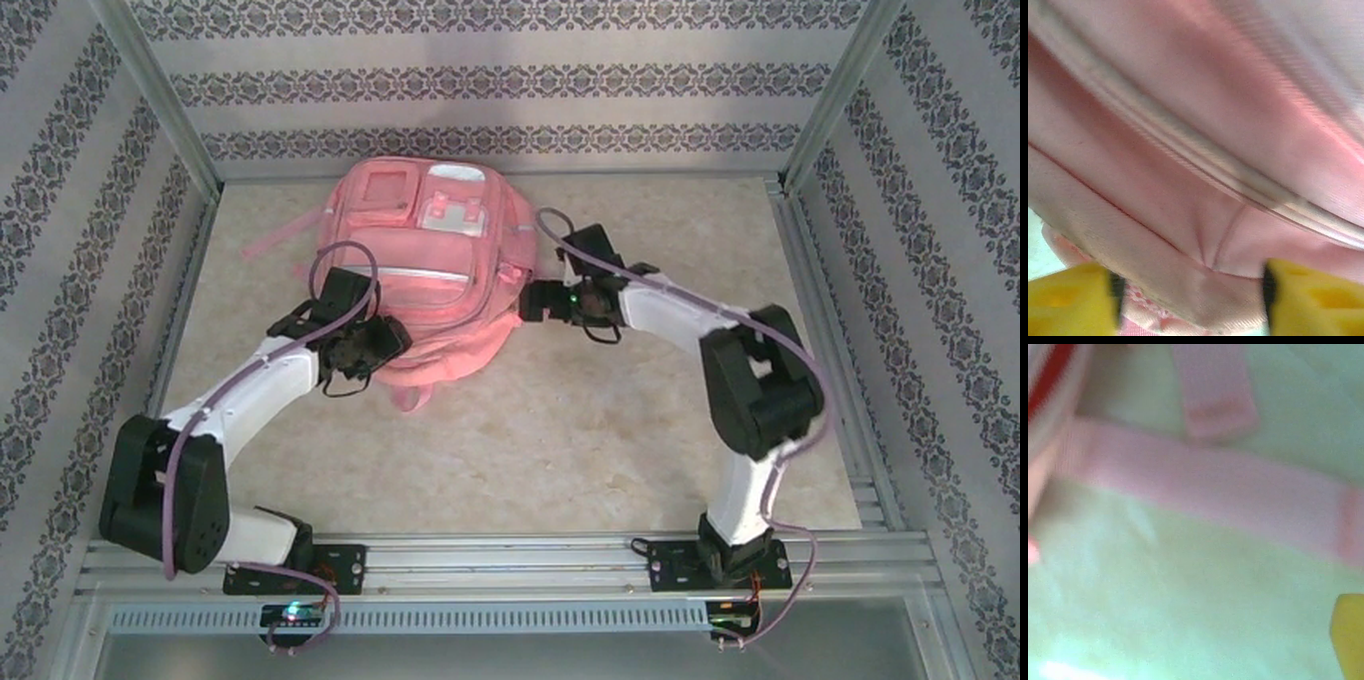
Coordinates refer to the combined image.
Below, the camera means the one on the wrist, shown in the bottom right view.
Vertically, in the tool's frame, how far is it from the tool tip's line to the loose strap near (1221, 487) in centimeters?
Up: 0.3 cm.
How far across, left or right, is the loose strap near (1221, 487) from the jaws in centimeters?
Right: 2.7 cm.
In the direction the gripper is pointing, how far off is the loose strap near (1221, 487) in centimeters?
Approximately 5.5 cm.
